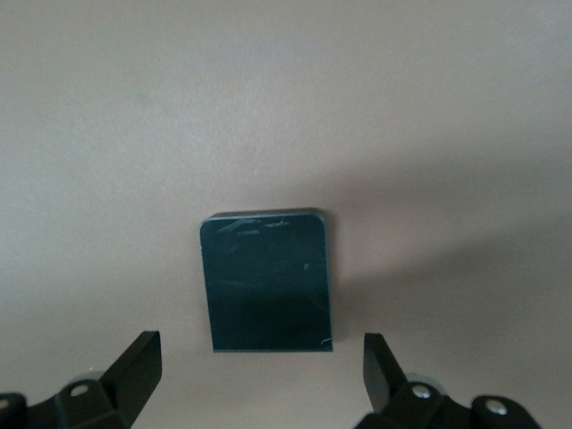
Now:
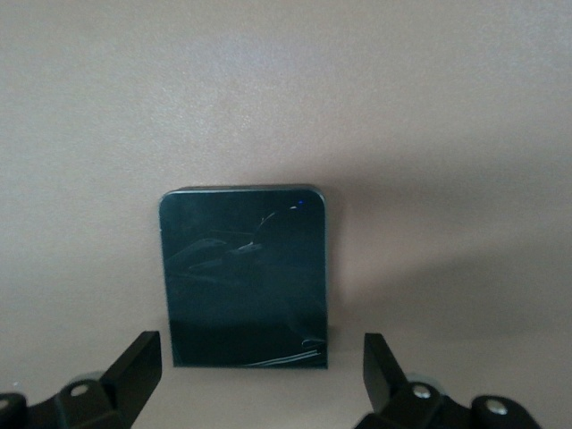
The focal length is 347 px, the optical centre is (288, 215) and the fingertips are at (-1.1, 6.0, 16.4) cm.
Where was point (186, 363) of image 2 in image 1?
[220, 349]
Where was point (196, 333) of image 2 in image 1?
[228, 326]
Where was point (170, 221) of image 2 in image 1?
[208, 241]
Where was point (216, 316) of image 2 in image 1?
[244, 312]
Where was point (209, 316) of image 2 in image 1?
[239, 312]
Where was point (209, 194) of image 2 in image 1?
[237, 220]
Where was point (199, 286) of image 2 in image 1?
[231, 289]
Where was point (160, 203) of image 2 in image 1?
[200, 227]
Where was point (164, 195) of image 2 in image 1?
[203, 221]
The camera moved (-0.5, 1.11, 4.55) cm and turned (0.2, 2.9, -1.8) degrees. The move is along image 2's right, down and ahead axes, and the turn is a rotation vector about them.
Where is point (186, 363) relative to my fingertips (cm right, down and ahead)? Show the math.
In image 1: (220, 349)
Lens distortion: small
Corrected for the turn = (220, 349) rotated by (-0.2, -2.9, 1.8) degrees = (197, 349)
Parallax in y = 349 − 363 = -14 px
Pixels from centre = 349 − 215 = 134 px
Depth = (focal length × move down − pixels from centre × move ahead) / parallax = (347 × 1.11 − 134 × 4.55) / (-14) = (385.17 − 609.7) / (-14) = -224.53 / (-14) = 16.0 cm
Right of the camera = (x − centre x) × depth / focal length = (186 − 288) × 16.0 / 347 = -4.7 cm
Down from the camera = (y − centre y) × depth / focal length = (363 − 215) × 16.0 / 347 = 6.8 cm
Offset = (right, down, depth) − fingertips = (-4.7, 6.8, 16.0) − (-1.1, 6.0, 16.4) = (-3.6, 0.8, -0.4) cm
Is that point where the fingertips would close? maybe
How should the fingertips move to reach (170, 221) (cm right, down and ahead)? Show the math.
In image 1: (208, 241)
Lens distortion: small
Corrected for the turn = (208, 241) rotated by (-0.2, -2.9, 1.8) degrees = (188, 240)
Parallax in y = 240 − 221 = 19 px
Pixels from centre = 240 − 215 = 25 px
Depth = (focal length × move down − pixels from centre × move ahead) / parallax = (347 × 1.11 − 25 × 4.55) / 19 = (385.17 − 113.75) / 19 = 271.42 / 19 = 14.3 cm
Right of the camera = (x − centre x) × depth / focal length = (170 − 288) × 14.3 / 347 = -4.9 cm
Down from the camera = (y − centre y) × depth / focal length = (221 − 215) × 14.3 / 347 = 0.2 cm
Offset = (right, down, depth) − fingertips = (-4.9, 0.2, 14.3) − (-1.1, 6.0, 16.4) = (-3.8, -5.8, -2.1) cm
Is that point where the fingertips would close? no
